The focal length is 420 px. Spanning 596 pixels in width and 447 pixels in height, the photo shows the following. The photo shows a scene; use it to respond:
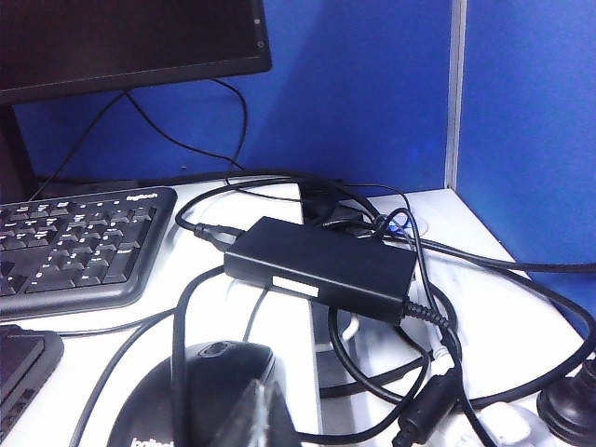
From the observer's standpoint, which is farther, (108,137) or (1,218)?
(108,137)

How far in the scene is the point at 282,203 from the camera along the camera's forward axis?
1.459ft

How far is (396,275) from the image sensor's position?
11.56 inches

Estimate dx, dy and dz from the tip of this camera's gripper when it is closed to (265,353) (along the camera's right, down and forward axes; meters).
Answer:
(-0.011, 0.033, 0.130)

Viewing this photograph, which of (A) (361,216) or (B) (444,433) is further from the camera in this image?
(A) (361,216)

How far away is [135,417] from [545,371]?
0.902 feet

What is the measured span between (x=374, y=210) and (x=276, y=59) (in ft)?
0.695

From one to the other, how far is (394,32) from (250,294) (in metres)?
0.354

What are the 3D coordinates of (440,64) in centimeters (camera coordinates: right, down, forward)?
(16.3, -18.7, 50.4)

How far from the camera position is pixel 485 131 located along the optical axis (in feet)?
1.502

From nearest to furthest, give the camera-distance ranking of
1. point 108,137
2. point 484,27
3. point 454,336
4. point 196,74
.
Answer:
point 454,336, point 196,74, point 484,27, point 108,137

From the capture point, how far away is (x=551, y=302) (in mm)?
367

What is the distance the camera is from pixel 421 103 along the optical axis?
20.65 inches

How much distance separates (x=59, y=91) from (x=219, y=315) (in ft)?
0.761

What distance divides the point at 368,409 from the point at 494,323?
13.9 centimetres

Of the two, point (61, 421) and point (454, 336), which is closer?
point (61, 421)

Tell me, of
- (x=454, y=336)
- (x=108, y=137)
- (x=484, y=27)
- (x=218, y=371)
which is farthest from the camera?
(x=108, y=137)

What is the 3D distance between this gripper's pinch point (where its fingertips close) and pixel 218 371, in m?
0.115

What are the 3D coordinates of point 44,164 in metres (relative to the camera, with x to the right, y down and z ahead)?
(-0.326, -0.073, 0.535)

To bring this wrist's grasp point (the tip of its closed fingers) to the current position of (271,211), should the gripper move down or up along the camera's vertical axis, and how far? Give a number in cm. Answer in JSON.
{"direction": "up", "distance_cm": 4.8}

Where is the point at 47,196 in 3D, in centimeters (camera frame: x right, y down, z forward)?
(-29.2, -2.9, 48.6)

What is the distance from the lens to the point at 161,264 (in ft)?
1.158

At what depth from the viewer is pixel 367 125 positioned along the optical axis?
534 millimetres

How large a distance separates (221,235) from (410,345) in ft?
0.565

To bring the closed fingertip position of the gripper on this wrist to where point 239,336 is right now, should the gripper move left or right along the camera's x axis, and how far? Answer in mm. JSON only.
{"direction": "left", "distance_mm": 31}

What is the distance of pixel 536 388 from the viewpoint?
0.234 meters

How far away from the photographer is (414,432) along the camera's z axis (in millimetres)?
214
